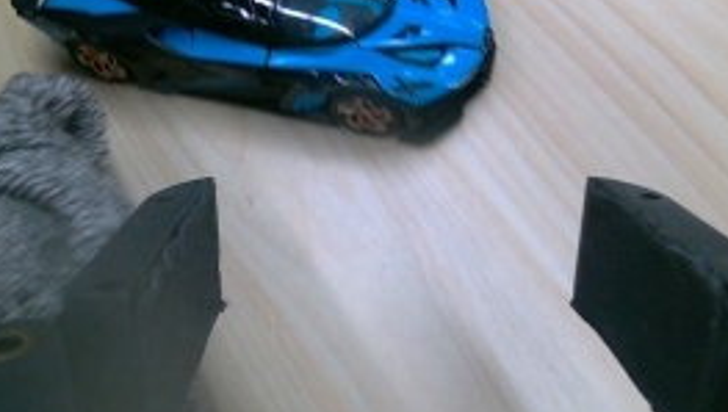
Which object, the spot at pixel (81, 219) or the spot at pixel (250, 48), has more distance to the camera?

The spot at pixel (250, 48)

Where along the depth axis is the spot at pixel (535, 319), counting from the camera?

16 centimeters

Tell me the distance from the camera to the spot at pixel (181, 67).

18 centimeters

What depth does the camera see the spot at pixel (466, 241) at?

17 centimeters

